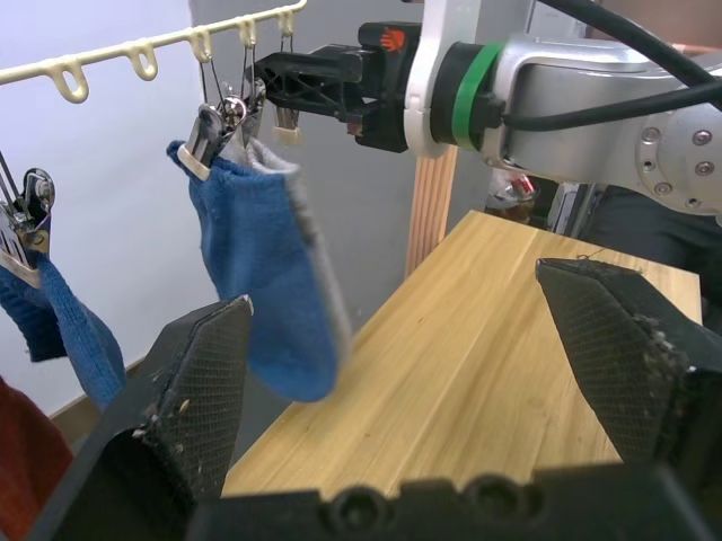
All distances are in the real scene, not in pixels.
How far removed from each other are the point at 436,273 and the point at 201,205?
1.021 ft

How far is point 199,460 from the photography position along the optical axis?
0.233ft

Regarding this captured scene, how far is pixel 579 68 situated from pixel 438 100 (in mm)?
57

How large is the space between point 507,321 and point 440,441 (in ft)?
0.511

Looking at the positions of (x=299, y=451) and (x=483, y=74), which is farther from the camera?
(x=299, y=451)

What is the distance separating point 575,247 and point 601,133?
0.406 meters

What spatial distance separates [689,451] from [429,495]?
0.040 m

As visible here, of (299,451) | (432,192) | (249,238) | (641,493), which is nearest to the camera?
(641,493)

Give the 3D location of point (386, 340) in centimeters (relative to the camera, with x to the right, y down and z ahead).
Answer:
(2.1, 6.7, 41.1)

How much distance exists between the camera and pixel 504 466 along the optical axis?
314mm

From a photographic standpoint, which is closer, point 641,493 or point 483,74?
point 641,493

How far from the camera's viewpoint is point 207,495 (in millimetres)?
72

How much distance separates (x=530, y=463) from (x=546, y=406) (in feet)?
0.185

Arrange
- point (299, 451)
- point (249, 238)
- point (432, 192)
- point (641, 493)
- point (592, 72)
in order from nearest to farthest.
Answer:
point (641, 493), point (592, 72), point (249, 238), point (299, 451), point (432, 192)

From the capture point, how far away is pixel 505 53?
0.179 meters

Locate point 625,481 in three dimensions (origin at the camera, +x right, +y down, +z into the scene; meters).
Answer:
(0.031, 0.025, 0.052)

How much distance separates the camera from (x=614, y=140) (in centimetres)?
17.6

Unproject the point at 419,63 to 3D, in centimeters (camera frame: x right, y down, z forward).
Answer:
(2.4, -8.9, 19.2)

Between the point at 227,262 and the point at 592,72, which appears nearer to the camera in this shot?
the point at 592,72

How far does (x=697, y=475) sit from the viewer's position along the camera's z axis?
61 mm

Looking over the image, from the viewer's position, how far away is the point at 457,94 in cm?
18.9

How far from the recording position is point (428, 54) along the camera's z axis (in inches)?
7.47

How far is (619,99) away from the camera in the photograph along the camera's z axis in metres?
0.165
